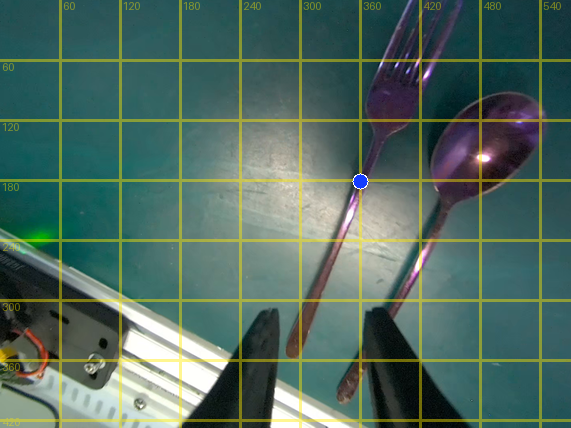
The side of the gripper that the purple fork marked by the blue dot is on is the right.
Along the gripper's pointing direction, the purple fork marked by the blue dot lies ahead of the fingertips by 2.7 inches.
